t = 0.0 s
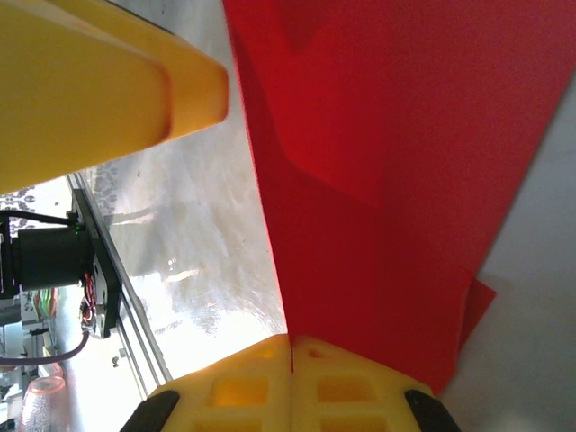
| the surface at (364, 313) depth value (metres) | 0.10 |
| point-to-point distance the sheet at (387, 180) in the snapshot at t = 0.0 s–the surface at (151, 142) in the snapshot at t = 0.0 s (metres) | 0.06 |
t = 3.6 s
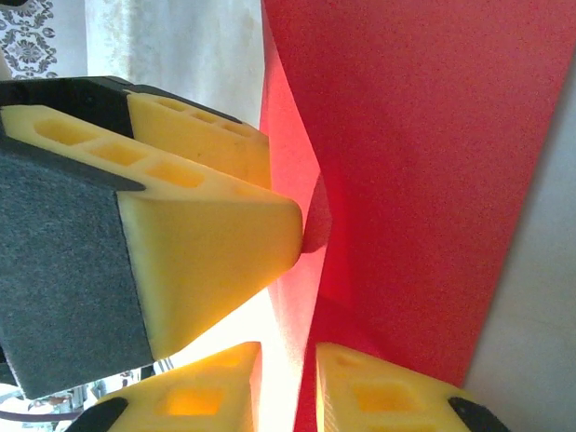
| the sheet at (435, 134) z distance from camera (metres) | 0.08 |
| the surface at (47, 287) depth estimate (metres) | 0.07 |
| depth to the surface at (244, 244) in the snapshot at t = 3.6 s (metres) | 0.08 |
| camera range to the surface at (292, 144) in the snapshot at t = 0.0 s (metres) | 0.12 |
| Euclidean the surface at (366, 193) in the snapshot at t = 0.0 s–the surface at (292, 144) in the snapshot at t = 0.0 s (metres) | 0.03 |
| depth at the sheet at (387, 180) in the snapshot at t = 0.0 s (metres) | 0.09 |
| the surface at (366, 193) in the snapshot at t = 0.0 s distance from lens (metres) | 0.10 |
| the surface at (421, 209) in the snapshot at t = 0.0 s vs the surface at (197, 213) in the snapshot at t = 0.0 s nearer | surface at (421, 209) in the snapshot at t = 0.0 s |
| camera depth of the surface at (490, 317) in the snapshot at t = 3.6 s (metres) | 0.07 |
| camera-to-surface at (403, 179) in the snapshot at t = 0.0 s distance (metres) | 0.09 |
